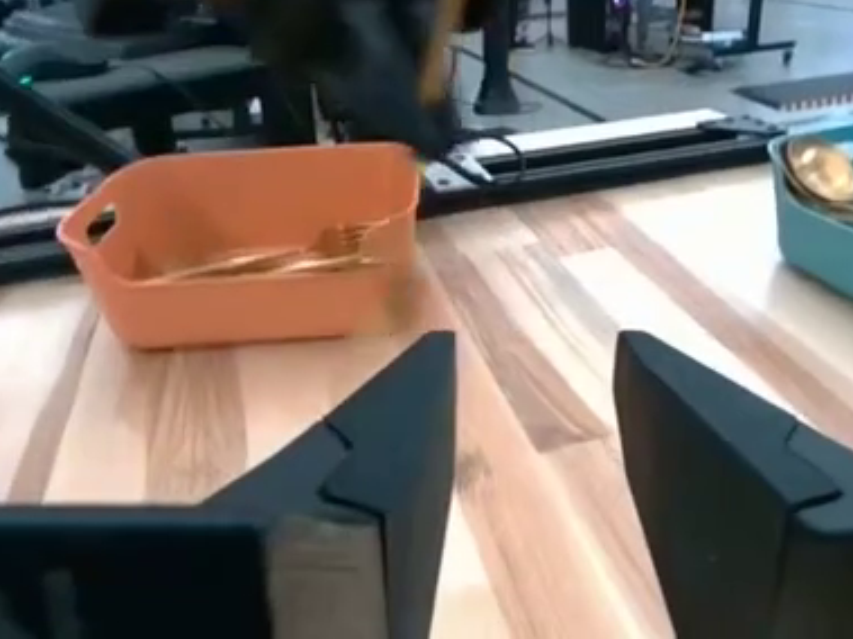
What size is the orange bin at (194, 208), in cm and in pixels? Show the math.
Physical size ~ 19.1 cm
Opposite edges: (75, 258), (414, 235)
Apparent size = sqrt((414 - 75)**2 + (258 - 235)**2) = 340 px
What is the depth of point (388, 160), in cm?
50.8
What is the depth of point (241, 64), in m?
0.92
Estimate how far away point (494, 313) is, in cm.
46.0
